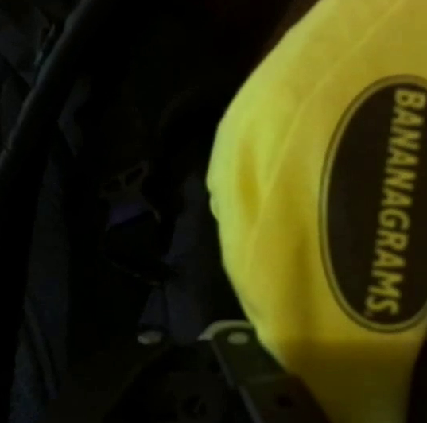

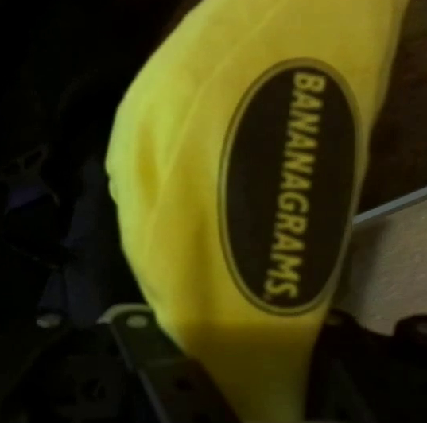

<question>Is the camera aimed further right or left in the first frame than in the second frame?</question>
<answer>left</answer>
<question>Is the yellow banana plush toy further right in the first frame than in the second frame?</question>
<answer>yes</answer>
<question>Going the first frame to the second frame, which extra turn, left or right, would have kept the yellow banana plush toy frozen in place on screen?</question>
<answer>left</answer>
